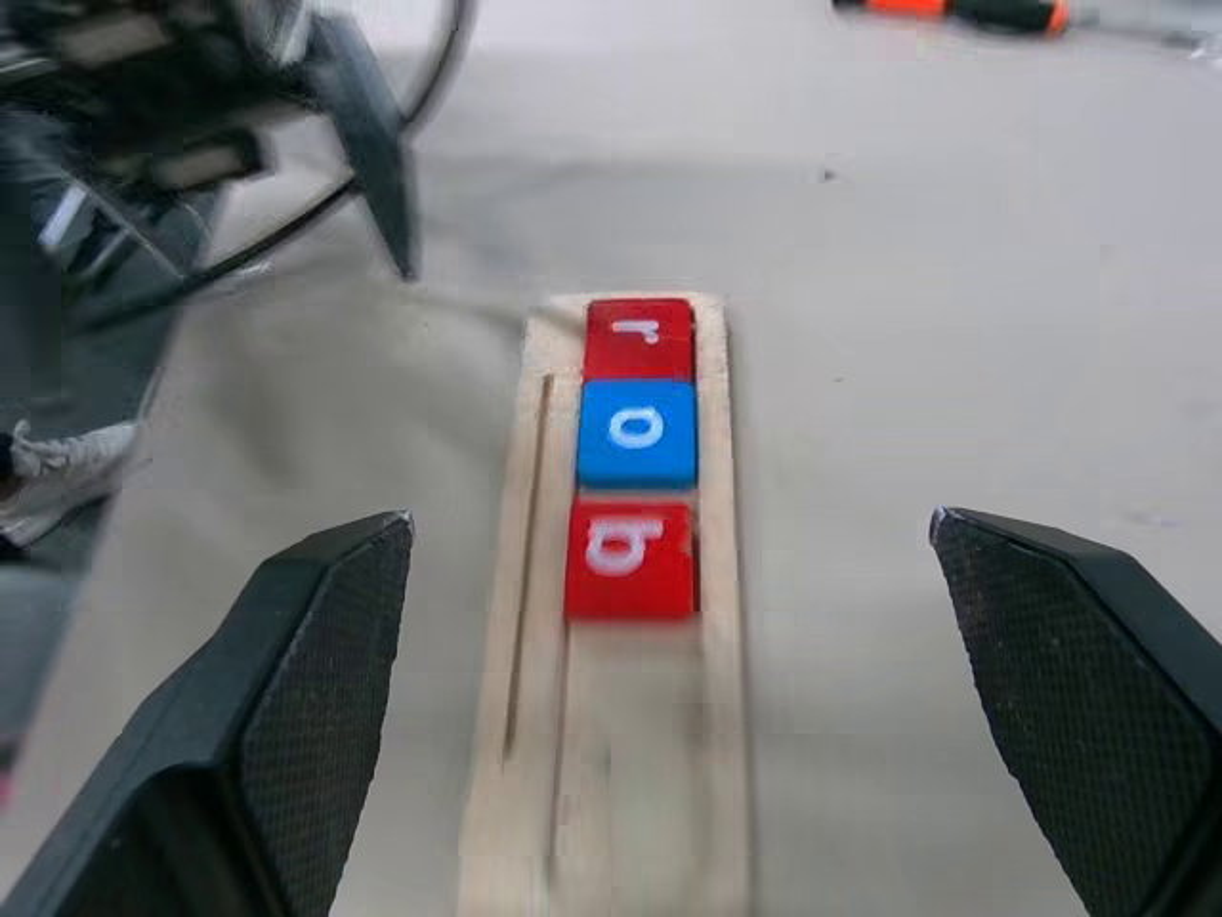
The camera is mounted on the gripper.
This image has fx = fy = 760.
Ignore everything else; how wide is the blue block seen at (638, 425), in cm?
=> 3 cm.
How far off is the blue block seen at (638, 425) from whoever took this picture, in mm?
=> 205 mm.
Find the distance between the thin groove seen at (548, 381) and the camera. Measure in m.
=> 0.23 m.
